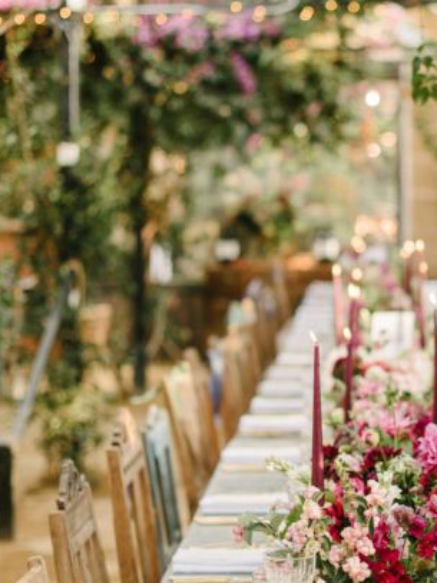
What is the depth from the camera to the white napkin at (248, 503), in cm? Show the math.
Opposite edges: (199, 503), (287, 501)
Real size across the view ≈ 23.6 cm
Apparent size = √((287 − 199)² + (503 − 501)²) = 88 px
Focal length ≈ 1390 px
Distance from the camera = focal length × real size ÷ apparent size = 1390 × 23.6 ÷ 88 = 372.8 cm
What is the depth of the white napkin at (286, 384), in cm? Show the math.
Opposite edges: (259, 384), (309, 384)
Real size across the view ≈ 20.6 cm
Apparent size = 309 − 259 = 50 px
Distance from the camera = focal length × real size ÷ apparent size = 1390 × 20.6 ÷ 50 = 572.7 cm
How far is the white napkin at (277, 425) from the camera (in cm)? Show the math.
Opposite edges: (238, 426), (307, 422)
Real size across the view ≈ 24.4 cm
Apparent size = √((307 − 238)² + (426 − 422)²) = 69 px
Distance from the camera = focal length × real size ÷ apparent size = 1390 × 24.4 ÷ 69 = 491.5 cm
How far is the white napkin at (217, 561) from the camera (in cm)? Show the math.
Opposite edges: (171, 561), (262, 560)
Real size across the view ≈ 20.6 cm
Apparent size = √((262 − 171)² + (561 − 560)²) = 91 px
Distance from the camera = focal length × real size ÷ apparent size = 1390 × 20.6 ÷ 91 = 314.7 cm
